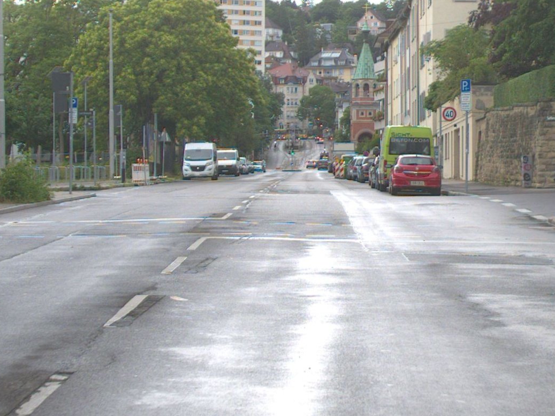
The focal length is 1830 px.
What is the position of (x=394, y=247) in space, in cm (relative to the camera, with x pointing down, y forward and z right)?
(57, 2644, 168)

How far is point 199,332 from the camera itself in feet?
48.8

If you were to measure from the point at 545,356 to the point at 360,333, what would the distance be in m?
1.68

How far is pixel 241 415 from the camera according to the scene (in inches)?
406

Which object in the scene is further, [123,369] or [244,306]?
[244,306]

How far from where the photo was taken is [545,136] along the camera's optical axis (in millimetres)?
64809

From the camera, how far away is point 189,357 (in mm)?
13084

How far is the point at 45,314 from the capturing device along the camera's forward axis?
630 inches

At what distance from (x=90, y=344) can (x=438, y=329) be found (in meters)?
3.19

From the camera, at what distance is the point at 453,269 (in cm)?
2245

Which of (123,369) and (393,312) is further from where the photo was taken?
(393,312)

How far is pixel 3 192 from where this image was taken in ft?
150

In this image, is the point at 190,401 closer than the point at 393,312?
Yes

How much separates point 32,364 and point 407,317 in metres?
4.48

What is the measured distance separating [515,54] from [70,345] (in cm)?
6516

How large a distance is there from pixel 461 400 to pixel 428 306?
6.18m

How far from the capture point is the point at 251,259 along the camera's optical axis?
77.2 feet

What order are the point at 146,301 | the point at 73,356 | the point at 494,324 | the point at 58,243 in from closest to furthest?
the point at 73,356 < the point at 494,324 < the point at 146,301 < the point at 58,243

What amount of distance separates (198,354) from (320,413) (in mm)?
2947

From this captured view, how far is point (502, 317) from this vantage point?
16.5 metres

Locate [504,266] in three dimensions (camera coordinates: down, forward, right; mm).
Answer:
(735, 23310, 2896)

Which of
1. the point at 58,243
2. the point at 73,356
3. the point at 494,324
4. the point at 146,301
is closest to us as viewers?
the point at 73,356

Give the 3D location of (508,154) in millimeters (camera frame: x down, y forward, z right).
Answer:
(-2232, 76595, 9653)
